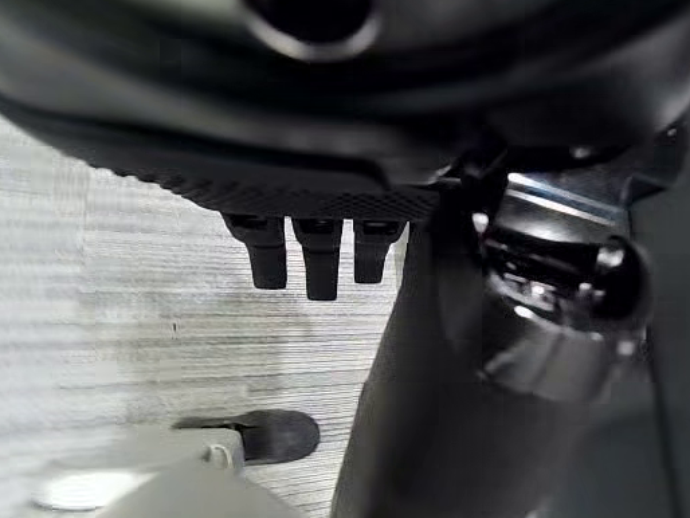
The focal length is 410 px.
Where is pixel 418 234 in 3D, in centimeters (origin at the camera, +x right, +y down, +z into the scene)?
(1.4, -0.5, 7.7)

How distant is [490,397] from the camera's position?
6.3 centimetres

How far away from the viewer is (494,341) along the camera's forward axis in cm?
6.1

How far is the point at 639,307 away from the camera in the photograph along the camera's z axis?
5.9 centimetres

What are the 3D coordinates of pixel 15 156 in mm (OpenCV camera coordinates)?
(-433, -133, 579)

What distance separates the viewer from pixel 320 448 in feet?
1.928

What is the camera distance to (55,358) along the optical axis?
1.766ft

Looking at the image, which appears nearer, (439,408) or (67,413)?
(439,408)

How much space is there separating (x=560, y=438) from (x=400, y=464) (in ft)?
0.105

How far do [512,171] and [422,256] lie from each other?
2.1 cm

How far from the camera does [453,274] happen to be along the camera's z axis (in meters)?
0.067

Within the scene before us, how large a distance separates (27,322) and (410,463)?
2.037 feet

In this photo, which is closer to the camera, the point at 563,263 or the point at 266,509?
the point at 563,263

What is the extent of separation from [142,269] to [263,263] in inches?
19.52

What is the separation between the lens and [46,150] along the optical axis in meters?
0.588

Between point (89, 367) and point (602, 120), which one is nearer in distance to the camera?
point (602, 120)

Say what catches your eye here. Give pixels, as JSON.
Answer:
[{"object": "grey floor", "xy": [73, 302]}]

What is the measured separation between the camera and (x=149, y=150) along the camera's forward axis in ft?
0.209
